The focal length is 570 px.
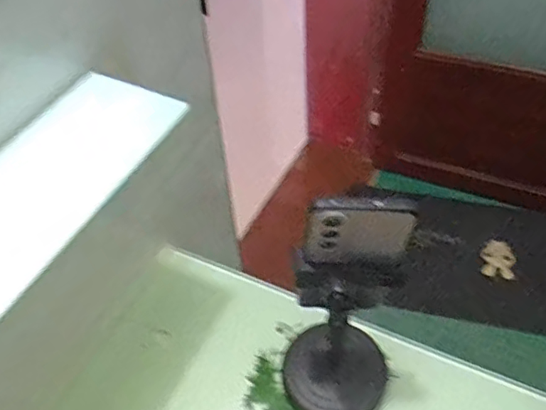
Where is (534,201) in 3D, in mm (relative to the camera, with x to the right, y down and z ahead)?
(825, -11, 1815)

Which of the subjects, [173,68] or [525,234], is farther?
[525,234]

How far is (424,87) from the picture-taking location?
1675 millimetres

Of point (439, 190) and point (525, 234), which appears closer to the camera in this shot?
point (525, 234)

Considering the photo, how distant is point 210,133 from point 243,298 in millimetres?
216

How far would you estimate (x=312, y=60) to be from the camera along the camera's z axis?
5.948 feet

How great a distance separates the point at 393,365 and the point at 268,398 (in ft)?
0.455

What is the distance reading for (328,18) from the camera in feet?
5.433

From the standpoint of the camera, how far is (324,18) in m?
1.668

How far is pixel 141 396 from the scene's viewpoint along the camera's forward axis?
0.627m

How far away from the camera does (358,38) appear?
1.632m

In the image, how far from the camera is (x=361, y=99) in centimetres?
179.2

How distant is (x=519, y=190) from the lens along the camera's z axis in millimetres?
1825

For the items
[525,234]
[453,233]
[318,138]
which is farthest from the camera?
[318,138]

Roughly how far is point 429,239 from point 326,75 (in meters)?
0.603

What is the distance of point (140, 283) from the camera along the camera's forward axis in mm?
666

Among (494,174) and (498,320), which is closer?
(498,320)

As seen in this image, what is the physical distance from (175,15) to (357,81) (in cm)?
121.8

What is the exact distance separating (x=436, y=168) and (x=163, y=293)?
1.443 metres

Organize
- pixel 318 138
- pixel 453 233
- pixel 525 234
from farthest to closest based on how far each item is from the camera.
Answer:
pixel 318 138 > pixel 453 233 > pixel 525 234

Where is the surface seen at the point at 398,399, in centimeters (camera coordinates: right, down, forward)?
(13.1, 20.4, 59.6)

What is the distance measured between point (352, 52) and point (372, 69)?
0.079 meters

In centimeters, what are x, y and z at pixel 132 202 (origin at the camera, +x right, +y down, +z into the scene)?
(-16.3, -0.2, 66.4)
